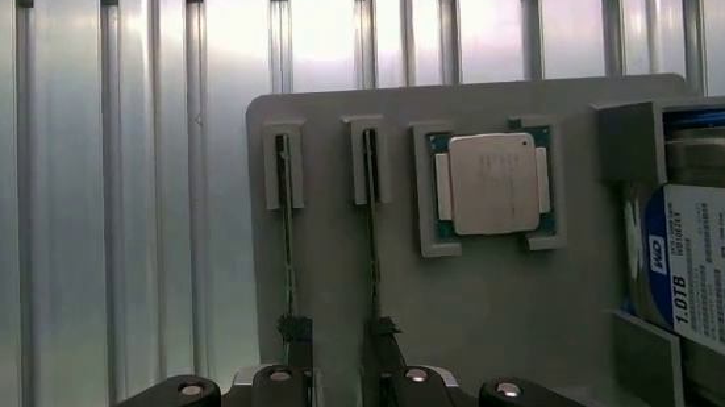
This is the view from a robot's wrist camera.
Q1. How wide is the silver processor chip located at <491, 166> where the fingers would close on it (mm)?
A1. 37 mm.

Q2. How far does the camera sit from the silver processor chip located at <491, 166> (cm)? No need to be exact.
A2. 22 cm.

